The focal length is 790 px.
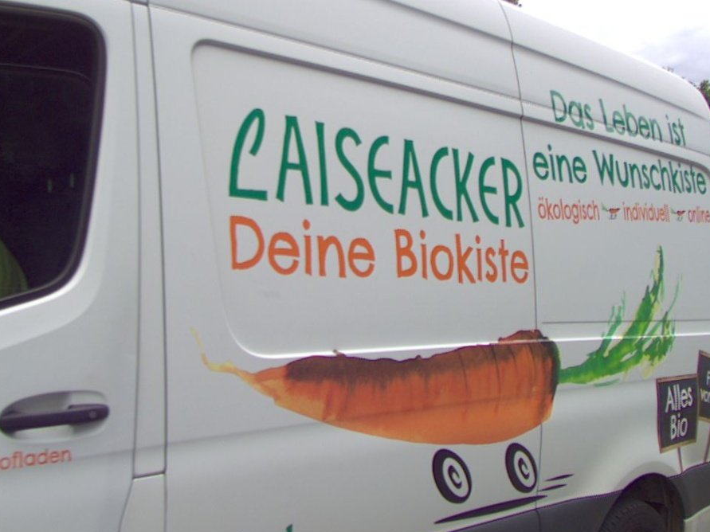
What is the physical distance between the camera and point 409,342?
223 cm

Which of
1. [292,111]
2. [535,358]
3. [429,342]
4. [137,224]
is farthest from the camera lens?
[535,358]

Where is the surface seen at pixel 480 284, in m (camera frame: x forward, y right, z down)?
(2.68, 0.41, 0.06)

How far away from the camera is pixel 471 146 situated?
8.98 ft

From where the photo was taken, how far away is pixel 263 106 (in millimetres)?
2153

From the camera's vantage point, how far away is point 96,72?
1.76 meters

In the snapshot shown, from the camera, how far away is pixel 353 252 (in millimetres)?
2173

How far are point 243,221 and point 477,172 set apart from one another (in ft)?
3.83

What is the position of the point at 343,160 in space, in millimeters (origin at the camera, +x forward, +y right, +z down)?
(2124, -35, -267)

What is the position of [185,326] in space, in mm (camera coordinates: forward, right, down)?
(1694, -371, 126)

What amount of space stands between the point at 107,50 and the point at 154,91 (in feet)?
0.49

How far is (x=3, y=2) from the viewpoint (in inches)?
61.8

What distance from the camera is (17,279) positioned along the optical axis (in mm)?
1621

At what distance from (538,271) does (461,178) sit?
0.49 m

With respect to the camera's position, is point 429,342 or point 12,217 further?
point 429,342

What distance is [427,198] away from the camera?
100 inches

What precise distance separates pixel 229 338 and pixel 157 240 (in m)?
0.39

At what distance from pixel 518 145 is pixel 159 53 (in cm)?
156

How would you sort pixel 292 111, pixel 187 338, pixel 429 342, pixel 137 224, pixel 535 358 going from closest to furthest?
pixel 137 224 < pixel 187 338 < pixel 292 111 < pixel 429 342 < pixel 535 358

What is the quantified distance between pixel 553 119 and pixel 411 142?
0.84 m

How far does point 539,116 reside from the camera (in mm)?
3067

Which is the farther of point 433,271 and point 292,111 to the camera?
point 433,271

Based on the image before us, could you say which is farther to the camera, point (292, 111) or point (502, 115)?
point (502, 115)
